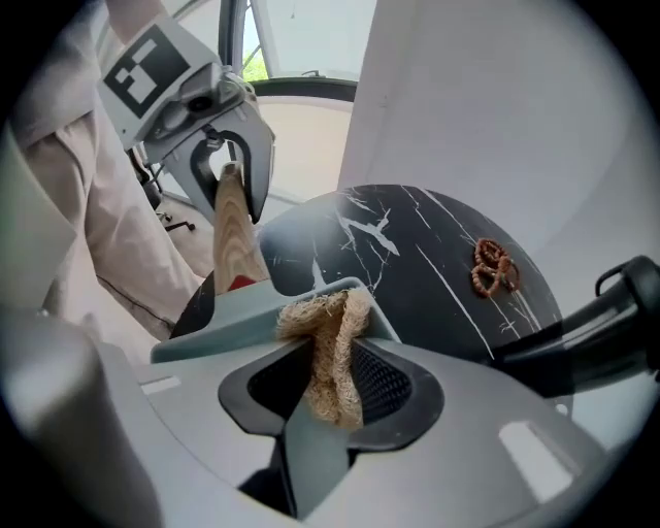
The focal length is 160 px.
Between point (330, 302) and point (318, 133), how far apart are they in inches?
44.15

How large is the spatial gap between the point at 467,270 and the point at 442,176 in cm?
47.0

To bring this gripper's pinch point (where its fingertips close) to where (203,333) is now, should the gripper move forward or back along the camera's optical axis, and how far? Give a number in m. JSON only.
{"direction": "back", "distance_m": 0.029}

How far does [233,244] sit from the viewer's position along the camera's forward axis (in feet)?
0.336

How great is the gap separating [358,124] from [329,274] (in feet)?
1.826

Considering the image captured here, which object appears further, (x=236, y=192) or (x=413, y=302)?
(x=413, y=302)

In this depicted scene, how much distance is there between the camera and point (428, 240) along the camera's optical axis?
0.208 metres

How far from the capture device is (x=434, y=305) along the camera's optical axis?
0.487ft

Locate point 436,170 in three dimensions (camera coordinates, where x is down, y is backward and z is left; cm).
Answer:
(-32.1, -45.3, -37.9)

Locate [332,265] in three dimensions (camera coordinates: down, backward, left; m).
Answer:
(0.006, -0.163, -0.001)

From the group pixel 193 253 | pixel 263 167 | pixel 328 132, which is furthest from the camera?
pixel 193 253

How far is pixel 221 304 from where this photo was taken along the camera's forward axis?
89mm

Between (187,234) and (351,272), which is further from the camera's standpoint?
(187,234)

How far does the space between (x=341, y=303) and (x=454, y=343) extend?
132 millimetres

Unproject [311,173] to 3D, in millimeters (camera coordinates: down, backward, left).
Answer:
(-656, -1094, 146)

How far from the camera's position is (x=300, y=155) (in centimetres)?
100.3

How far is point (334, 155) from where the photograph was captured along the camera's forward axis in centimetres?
92.9

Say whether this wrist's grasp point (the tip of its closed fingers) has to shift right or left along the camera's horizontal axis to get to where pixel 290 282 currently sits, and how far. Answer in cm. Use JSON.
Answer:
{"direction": "left", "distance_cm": 3.2}

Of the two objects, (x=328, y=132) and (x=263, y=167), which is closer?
(x=263, y=167)

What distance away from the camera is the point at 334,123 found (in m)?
0.756

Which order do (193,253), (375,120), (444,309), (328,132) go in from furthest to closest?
(193,253)
(328,132)
(375,120)
(444,309)

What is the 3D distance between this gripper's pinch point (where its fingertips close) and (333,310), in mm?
18

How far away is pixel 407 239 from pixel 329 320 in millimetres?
158

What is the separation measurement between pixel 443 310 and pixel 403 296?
0.172ft

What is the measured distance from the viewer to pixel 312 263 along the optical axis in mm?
162

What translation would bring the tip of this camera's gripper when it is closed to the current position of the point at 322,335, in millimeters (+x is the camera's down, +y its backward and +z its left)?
(2, 0, -1)

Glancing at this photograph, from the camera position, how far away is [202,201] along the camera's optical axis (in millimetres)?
117
